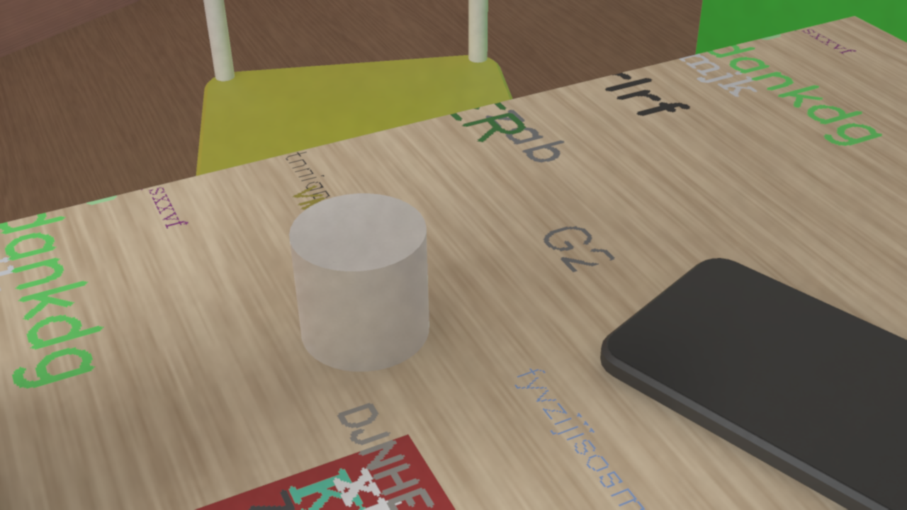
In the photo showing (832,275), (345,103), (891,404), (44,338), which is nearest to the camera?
(891,404)

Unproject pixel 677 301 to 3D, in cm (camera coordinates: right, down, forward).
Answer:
(7.7, 1.6, 37.2)

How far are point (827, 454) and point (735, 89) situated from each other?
247 mm

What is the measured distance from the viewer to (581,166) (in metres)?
0.461

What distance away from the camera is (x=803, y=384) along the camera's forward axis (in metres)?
0.338

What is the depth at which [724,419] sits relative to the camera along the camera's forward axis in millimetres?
326

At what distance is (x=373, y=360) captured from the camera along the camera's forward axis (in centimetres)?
35.5

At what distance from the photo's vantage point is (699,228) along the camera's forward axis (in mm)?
423

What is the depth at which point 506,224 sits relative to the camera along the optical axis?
42.6 cm

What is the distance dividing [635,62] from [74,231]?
235.2 cm

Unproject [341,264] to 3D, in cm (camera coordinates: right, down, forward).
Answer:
(-3.5, 0.3, 33.5)

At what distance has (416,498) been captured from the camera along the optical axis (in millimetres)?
313

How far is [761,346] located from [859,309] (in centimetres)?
5.2

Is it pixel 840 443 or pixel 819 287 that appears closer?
pixel 840 443

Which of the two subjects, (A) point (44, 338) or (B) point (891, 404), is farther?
(A) point (44, 338)

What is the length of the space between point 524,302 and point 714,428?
8.7 cm

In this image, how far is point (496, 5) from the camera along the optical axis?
116.00 inches

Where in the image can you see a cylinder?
(361, 280)
